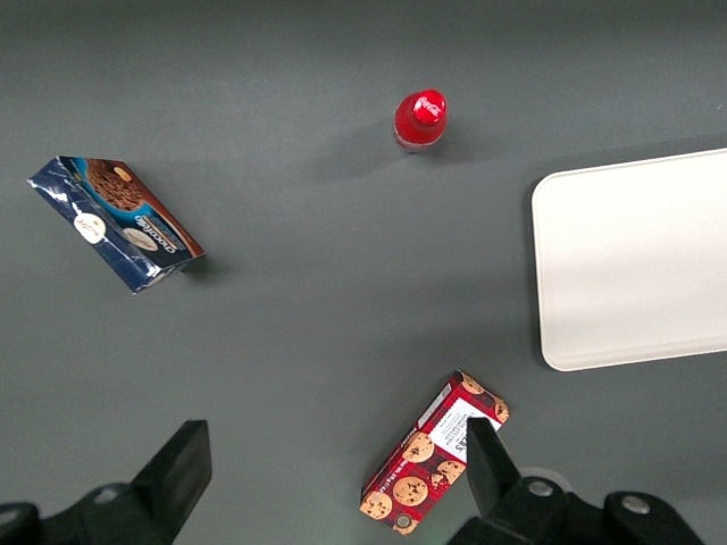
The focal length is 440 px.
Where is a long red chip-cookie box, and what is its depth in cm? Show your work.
Pixel: (427, 460)
Edges: (380, 520), (486, 389)
Apparent span = √((486 − 380)² + (520 − 389)²) = 169 px
True span ≈ 22.7 cm
Distance = focal length × true span / apparent span = 440 × 22.7 / 169 = 59.1 cm
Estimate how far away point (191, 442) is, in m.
0.135
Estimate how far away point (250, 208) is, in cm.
53.6
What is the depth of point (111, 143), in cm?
51.9
